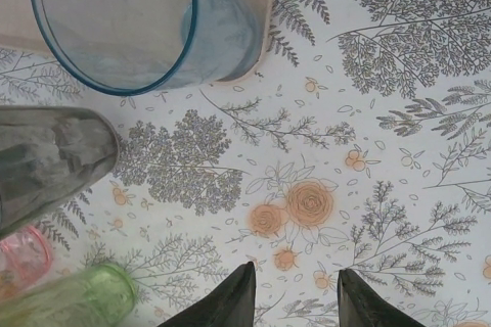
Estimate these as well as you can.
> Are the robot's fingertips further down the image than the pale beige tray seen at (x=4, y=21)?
yes
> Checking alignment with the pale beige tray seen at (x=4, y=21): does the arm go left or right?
left
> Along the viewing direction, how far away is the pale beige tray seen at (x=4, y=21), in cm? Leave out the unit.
34.4
